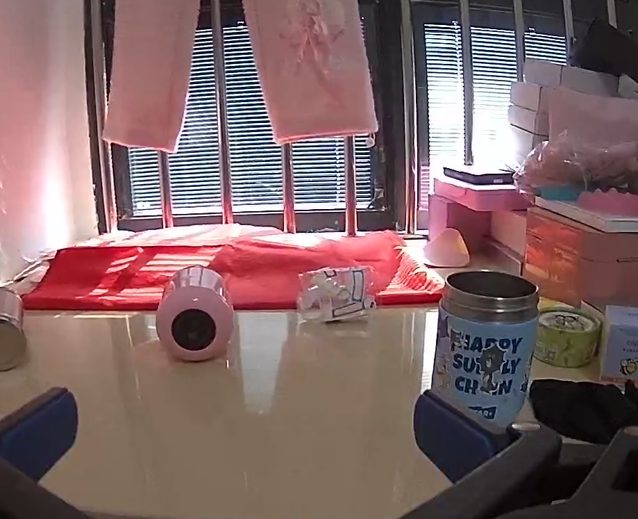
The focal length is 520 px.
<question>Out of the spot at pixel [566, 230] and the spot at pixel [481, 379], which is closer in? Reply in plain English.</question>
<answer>The nearer one is the spot at pixel [481, 379].</answer>
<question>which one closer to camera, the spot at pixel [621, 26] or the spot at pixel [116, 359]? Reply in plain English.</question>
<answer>The spot at pixel [116, 359] is in front.</answer>
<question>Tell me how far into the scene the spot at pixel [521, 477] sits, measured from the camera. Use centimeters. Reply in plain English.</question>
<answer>It's about 7.5 cm away.</answer>
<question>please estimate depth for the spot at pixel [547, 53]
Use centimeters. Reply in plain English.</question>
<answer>Approximately 104.4 cm.</answer>
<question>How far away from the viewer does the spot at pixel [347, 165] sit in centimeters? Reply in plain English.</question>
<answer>It's roughly 106.9 cm from the lens.</answer>
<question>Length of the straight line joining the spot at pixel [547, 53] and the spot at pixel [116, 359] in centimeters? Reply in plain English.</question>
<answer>Around 108.6 cm.</answer>
